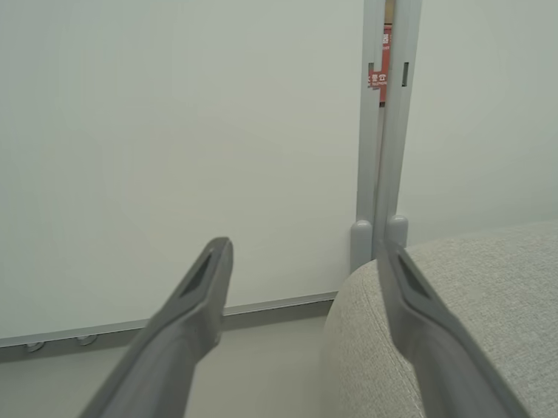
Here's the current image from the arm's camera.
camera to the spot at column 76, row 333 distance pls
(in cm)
That's 63.3 centimeters.
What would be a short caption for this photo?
Gripper facing white panels
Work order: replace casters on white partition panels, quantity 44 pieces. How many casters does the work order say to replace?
The work order says to replace 44 pieces.
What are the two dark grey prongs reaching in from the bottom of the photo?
Gripper fingers
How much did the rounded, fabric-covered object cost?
I can't tell its price from the photo.
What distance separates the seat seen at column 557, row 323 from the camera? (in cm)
Maybe 23.5 centimeters.
